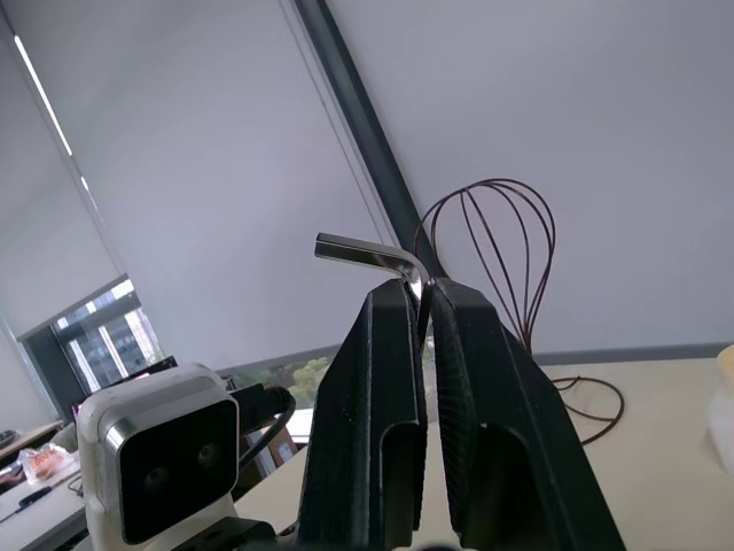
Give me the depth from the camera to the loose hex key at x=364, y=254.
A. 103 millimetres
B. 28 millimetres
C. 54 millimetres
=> A
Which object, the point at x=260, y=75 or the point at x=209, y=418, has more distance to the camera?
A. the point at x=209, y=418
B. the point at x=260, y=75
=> B
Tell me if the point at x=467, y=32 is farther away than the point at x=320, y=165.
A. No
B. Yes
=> A
